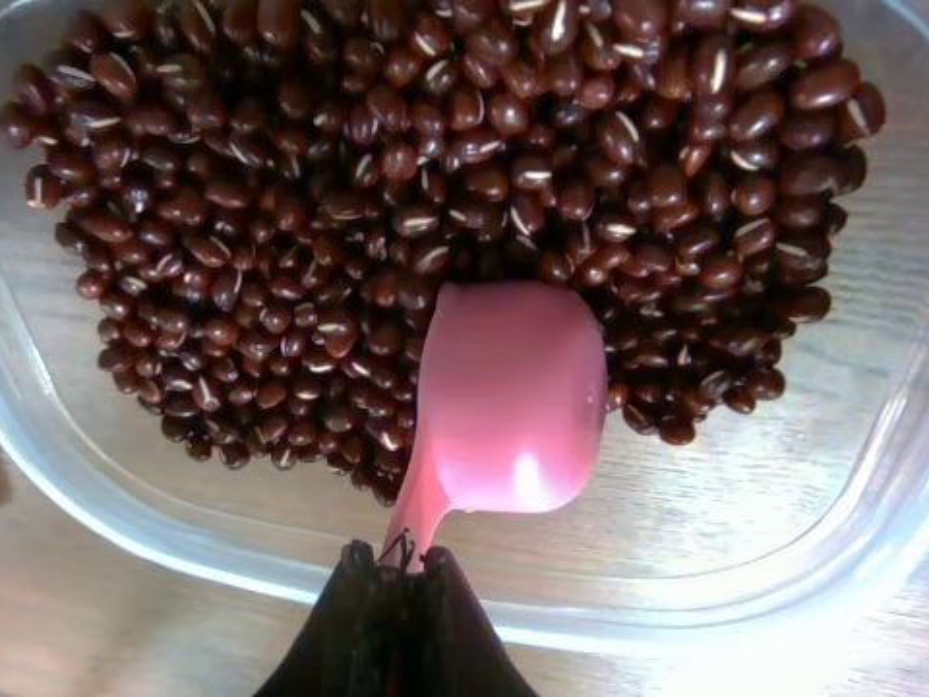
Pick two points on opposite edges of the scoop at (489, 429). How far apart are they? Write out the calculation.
Actual span ≈ 3.1 cm
Edge pixels: (418, 415), (596, 451)
Span in the image = √((596 - 418)² + (451 - 415)²) = 182 px
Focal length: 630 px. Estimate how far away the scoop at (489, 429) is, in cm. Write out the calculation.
Distance from the camera = focal length · actual span / span in the image = 630 · 3.1 / 182 = 10.7 cm
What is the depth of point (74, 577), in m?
0.301
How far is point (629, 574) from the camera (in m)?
0.207
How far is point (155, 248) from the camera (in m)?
0.118
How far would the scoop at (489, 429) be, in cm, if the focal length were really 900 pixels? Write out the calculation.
Distance from the camera = focal length · actual span / span in the image = 900 · 3.1 / 182 = 15.3 cm
